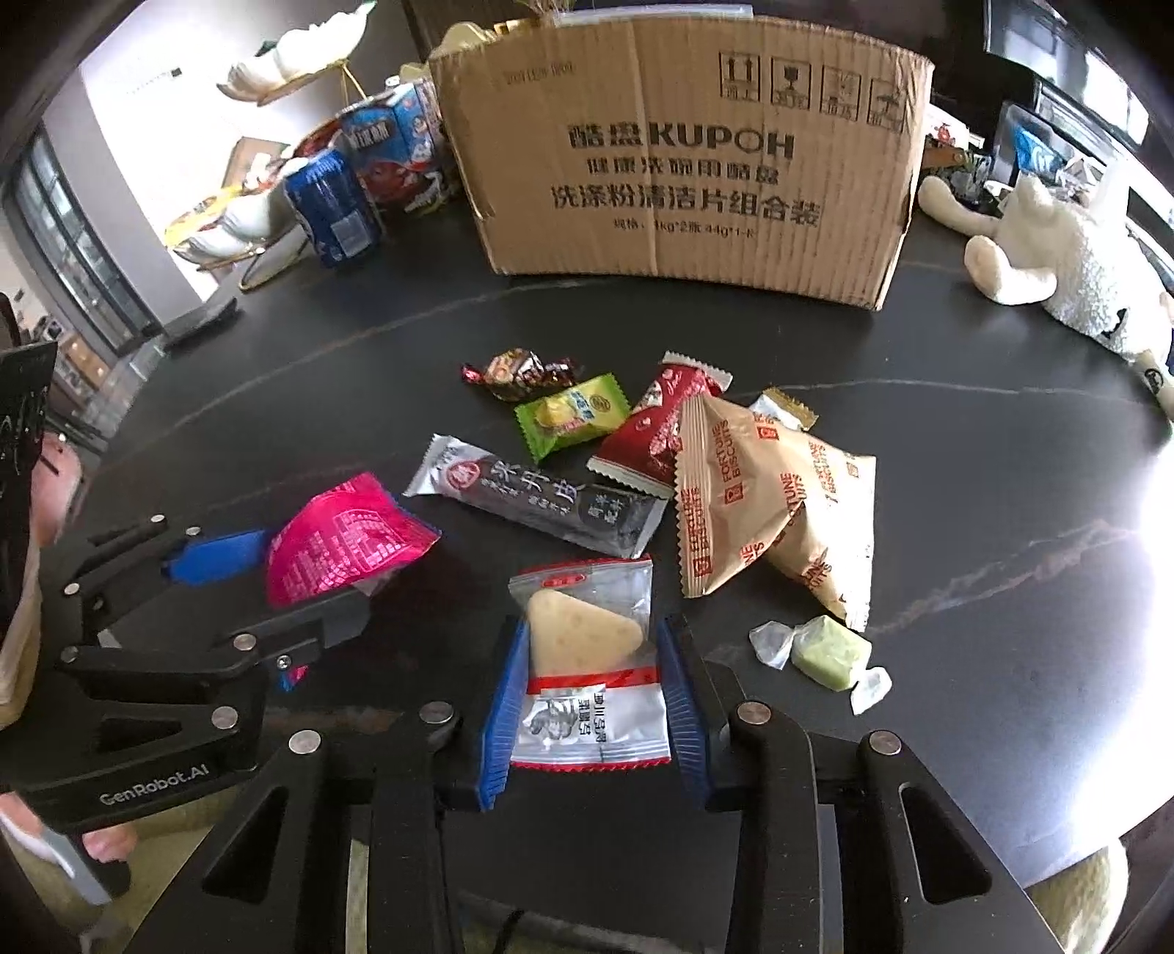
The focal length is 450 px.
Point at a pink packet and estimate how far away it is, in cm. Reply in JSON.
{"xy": [352, 534], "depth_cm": 13.1}
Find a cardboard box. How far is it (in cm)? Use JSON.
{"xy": [756, 150], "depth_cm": 14.6}
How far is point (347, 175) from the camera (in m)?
0.267
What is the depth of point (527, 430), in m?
0.188
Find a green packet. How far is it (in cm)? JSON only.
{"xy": [593, 409], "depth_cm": 18.6}
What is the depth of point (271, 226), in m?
0.299
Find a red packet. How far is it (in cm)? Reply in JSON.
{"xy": [637, 455], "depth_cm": 16.7}
